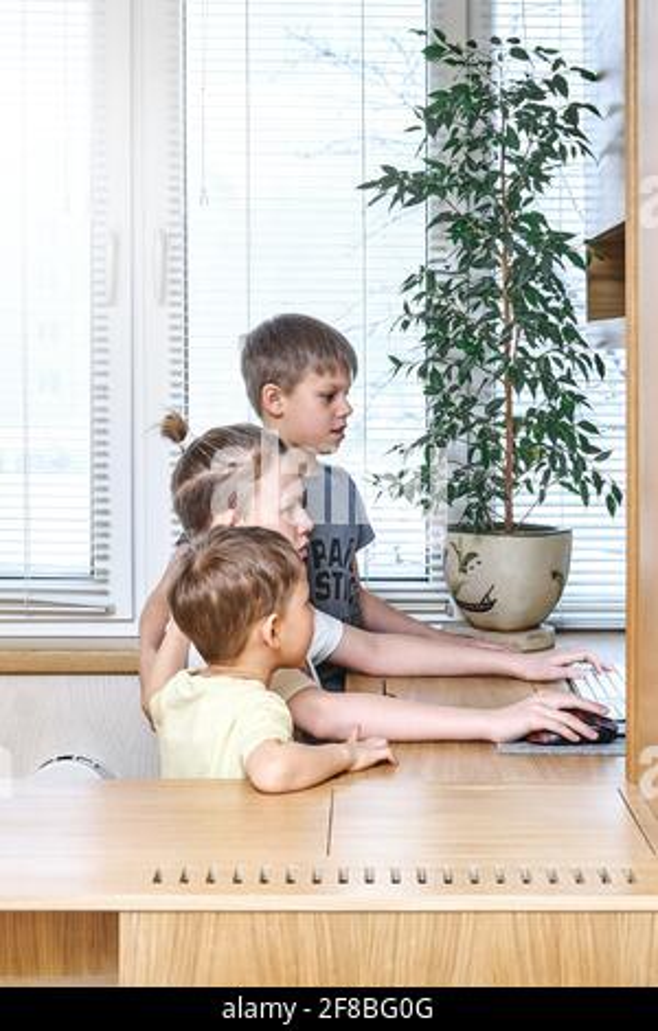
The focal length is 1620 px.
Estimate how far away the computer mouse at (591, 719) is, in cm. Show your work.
Edges: (524, 738), (619, 735)
Actual size: about 11.6 cm
Size in the image = sqrt((619 - 524)^2 + (738 - 735)^2) = 95 px
Depth = focal length * actual size / size in the image = 1620 * 11.6 / 95 = 197.8 cm
